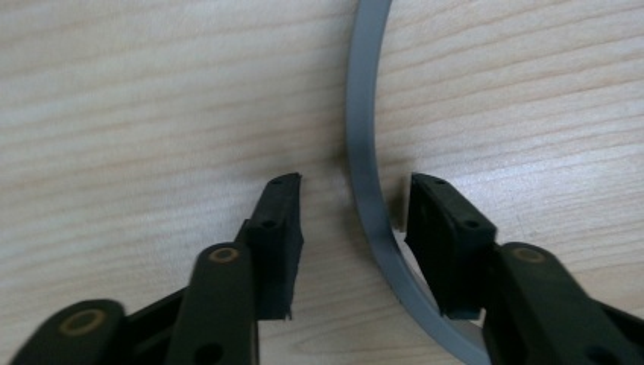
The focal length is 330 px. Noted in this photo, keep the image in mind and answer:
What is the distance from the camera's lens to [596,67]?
101mm

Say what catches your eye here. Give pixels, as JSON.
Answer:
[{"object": "grey band", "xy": [362, 174]}]

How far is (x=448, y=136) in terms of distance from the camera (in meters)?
0.105

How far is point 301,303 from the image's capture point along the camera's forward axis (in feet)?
0.387

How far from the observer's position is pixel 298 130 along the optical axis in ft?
0.335

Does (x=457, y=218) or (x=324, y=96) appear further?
(x=324, y=96)

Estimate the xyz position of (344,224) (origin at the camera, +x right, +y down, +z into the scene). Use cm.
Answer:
(0.8, 1.4, 11.1)

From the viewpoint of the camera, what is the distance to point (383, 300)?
11.9 cm

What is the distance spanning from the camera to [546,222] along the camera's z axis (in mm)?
114

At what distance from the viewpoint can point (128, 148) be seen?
0.101 meters

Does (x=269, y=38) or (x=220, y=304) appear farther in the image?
(x=269, y=38)

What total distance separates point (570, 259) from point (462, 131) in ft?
0.213

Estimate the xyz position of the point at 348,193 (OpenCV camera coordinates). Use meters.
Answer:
(0.009, 0.004, 0.108)

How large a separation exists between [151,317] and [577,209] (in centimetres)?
13.3

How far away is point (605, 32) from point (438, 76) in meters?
0.052

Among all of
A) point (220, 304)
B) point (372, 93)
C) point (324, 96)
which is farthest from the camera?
point (324, 96)

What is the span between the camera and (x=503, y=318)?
0.063m

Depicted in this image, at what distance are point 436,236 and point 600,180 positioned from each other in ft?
0.258
